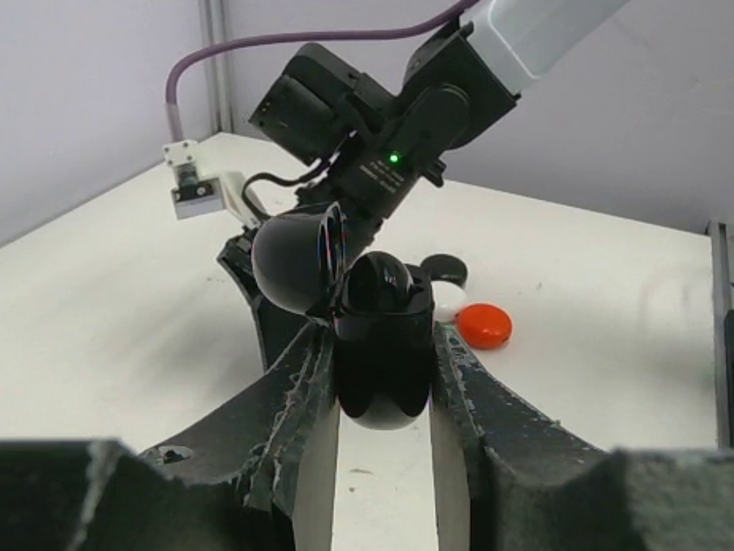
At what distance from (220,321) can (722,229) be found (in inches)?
23.90

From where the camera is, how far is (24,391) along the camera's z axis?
0.49 m

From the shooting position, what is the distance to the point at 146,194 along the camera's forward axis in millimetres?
776

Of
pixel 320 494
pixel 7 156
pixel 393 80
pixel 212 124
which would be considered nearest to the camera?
pixel 320 494

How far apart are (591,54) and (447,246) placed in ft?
0.98

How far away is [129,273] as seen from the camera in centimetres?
63.1

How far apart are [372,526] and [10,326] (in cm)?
37.4

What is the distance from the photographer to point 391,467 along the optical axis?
1.440ft

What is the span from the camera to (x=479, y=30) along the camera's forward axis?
1.201ft

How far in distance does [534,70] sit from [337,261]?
0.29m

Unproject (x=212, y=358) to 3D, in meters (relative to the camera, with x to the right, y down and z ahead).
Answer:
(-0.130, 0.069, 0.529)

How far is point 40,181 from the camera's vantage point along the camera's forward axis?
2.366 feet

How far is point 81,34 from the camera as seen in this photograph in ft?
2.37

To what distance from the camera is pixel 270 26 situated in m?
0.89

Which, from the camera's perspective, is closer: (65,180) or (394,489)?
(394,489)

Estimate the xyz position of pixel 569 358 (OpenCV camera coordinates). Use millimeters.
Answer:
(178, 72, 542)

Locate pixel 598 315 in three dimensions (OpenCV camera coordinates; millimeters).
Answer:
(223, 38, 594)

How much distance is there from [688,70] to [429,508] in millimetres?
588

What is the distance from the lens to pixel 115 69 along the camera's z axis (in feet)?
2.56

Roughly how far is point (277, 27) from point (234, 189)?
0.53 metres

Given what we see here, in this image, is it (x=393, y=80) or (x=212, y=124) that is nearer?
(x=393, y=80)

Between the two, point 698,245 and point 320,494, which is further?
point 698,245

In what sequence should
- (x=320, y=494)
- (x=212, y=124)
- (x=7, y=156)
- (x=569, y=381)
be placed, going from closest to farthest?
(x=320, y=494) < (x=569, y=381) < (x=7, y=156) < (x=212, y=124)
